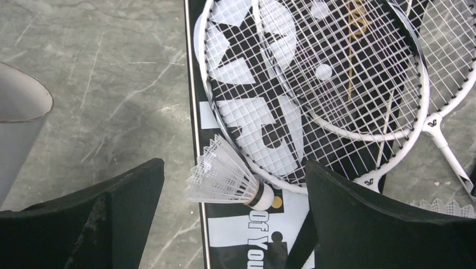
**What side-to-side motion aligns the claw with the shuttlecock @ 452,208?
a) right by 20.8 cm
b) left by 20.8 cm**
a

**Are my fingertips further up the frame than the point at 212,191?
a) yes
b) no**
a

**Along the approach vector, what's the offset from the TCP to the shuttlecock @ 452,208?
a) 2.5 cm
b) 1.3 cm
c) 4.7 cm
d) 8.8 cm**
b

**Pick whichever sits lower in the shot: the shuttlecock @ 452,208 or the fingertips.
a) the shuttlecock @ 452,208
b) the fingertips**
a

